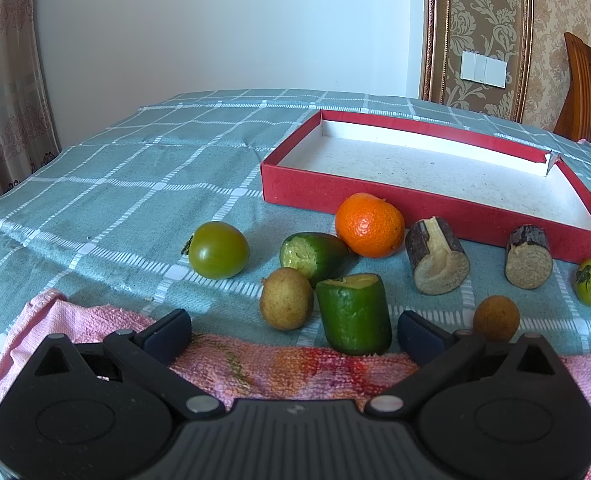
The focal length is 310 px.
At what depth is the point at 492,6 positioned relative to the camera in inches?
23.06

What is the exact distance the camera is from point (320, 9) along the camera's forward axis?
2.292 ft

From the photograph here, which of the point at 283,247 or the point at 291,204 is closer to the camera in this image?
the point at 283,247

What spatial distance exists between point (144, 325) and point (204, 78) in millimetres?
863

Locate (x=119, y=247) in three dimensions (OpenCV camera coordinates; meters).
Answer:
(-0.130, 0.006, 0.207)

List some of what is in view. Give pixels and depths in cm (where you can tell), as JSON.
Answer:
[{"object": "large green tomato", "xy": [218, 249], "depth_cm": 16.9}, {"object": "teal checked cloth", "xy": [135, 190], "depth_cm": 27.9}, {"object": "pink towel", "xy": [262, 367], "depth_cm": 11.9}, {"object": "red box", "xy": [429, 211]}]

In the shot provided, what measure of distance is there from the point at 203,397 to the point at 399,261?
157 millimetres

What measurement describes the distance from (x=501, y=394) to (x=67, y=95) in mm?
1201

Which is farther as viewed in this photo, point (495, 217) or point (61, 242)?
point (61, 242)

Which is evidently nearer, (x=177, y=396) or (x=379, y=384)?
(x=177, y=396)

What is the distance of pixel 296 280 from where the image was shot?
14.5cm

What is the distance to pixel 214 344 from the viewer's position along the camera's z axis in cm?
13.3

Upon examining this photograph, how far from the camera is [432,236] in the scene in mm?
165

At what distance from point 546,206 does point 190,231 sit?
0.343 m

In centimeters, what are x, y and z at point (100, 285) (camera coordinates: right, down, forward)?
(-12.8, 3.0, 17.6)

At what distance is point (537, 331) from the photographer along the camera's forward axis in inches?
5.48

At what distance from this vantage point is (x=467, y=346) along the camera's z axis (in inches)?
3.24

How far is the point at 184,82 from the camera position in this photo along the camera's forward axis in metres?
0.805
